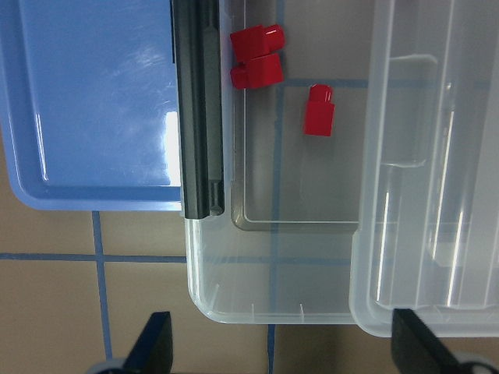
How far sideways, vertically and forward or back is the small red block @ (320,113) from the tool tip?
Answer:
Right 6.6 cm / up 11.6 cm / forward 26.4 cm
